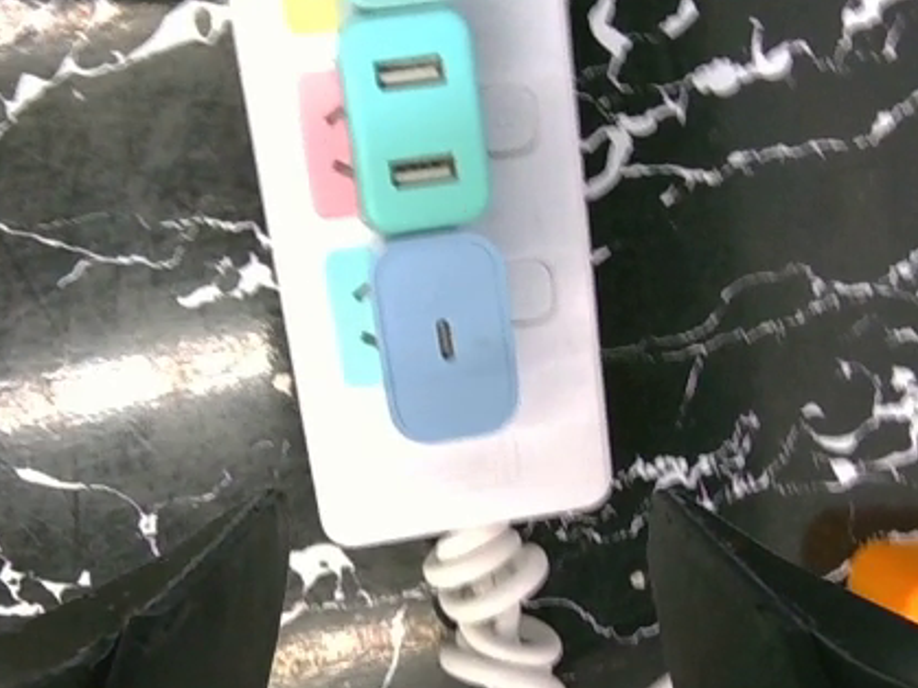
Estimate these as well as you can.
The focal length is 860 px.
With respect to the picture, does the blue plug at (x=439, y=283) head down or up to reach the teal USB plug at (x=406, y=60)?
Up.
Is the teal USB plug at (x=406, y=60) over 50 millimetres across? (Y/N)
N.
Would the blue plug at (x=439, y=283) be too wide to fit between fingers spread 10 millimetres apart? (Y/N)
Y.
